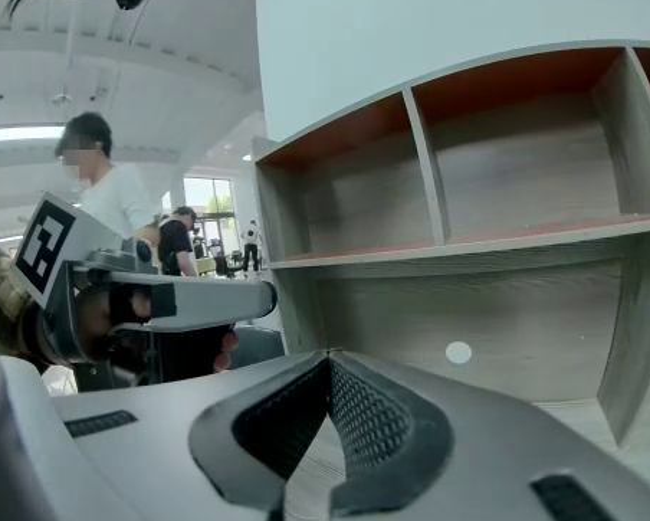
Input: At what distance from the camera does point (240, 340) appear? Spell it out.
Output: eight hundred eighteen millimetres
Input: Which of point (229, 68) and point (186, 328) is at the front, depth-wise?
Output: point (186, 328)
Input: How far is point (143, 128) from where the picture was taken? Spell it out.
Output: two thousand thirty-one millimetres
